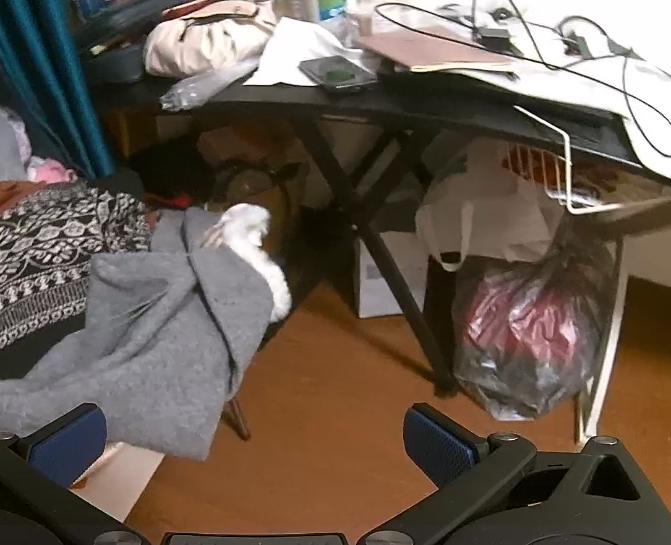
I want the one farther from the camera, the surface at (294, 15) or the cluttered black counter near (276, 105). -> That's the surface at (294, 15).
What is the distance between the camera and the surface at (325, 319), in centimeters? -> I'd say 121.9 cm.
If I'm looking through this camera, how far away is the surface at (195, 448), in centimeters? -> I'd estimate 47.0 cm.
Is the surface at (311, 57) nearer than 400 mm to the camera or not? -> No
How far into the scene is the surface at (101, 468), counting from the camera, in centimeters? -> Approximately 42.5 cm.
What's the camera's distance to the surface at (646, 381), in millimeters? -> Looks like 1039 mm.
